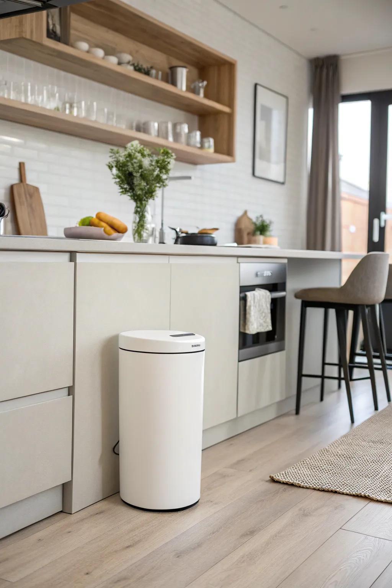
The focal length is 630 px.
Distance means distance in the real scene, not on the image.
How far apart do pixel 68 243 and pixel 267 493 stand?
4.02ft

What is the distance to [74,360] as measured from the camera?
2.14 meters

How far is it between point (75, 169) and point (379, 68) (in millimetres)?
3809

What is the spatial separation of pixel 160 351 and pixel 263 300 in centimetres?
128

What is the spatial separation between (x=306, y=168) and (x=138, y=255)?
4.49m

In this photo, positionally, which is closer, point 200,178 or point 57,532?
point 57,532

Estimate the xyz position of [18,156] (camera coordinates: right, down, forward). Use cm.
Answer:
(-96, -75, 344)

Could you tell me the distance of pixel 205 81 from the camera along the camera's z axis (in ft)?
15.5

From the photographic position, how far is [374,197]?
6.38 metres

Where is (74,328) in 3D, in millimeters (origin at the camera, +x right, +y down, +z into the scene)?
(-410, 116, 2135)

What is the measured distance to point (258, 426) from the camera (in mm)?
3500

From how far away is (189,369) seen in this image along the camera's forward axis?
2.20m

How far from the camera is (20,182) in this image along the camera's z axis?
3.45 m

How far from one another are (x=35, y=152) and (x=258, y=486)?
85.9 inches

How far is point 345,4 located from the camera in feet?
16.8

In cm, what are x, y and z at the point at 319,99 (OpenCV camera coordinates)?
(125, -197, 641)

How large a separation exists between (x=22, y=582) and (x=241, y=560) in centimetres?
62

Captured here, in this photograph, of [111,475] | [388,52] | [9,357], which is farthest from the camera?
[388,52]

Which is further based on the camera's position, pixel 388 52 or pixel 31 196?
pixel 388 52

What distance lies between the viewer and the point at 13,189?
11.1 feet

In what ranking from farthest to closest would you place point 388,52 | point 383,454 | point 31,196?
point 388,52 → point 31,196 → point 383,454

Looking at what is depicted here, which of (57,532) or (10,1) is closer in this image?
(57,532)

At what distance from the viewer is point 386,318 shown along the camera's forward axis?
20.3 feet
